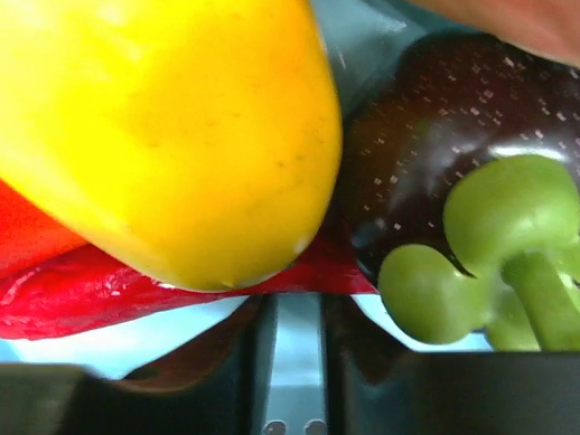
Tell me whether the green leaf at [516, 205] is left or right of the end effector.
Options: left | right

right

